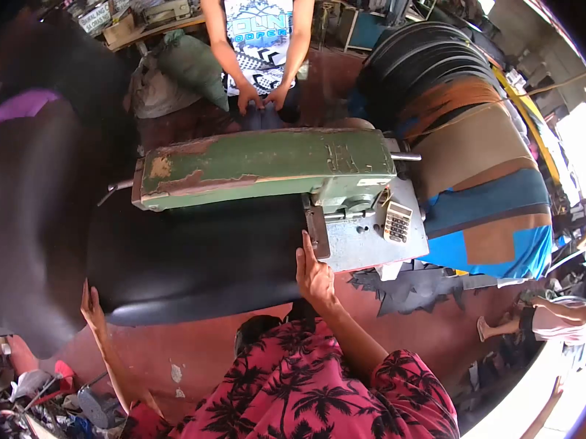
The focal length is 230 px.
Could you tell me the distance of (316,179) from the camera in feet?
1.51

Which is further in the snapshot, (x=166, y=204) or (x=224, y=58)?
(x=224, y=58)

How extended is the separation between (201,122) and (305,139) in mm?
1458

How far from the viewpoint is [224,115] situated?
1.67 m

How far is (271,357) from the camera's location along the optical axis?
1.266ft

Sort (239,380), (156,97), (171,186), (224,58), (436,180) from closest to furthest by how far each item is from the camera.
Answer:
(239,380) → (171,186) → (224,58) → (436,180) → (156,97)

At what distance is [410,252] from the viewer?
0.71 m

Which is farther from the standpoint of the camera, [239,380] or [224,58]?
[224,58]

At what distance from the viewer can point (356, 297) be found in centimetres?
134.0

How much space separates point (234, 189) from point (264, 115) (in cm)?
38.7

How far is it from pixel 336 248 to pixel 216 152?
46.8cm

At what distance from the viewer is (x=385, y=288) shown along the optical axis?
1326 mm

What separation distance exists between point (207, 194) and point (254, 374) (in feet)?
1.15

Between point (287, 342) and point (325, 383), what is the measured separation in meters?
0.21

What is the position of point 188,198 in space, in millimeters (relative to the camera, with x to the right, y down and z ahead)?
(-204, -43, 409)

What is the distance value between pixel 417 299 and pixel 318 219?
1.28m

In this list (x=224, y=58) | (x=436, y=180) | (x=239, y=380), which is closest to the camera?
(x=239, y=380)

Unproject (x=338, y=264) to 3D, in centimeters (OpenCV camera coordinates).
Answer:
(14.4, 14.4, 69.9)

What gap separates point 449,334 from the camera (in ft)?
4.57

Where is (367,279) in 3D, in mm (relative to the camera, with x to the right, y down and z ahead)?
(477, 374, 1346)

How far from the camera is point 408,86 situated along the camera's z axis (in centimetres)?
81.1

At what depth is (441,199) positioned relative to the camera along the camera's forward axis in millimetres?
807
